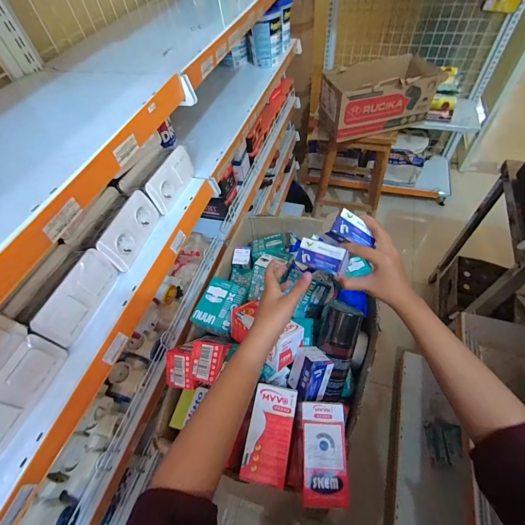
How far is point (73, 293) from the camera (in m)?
0.467
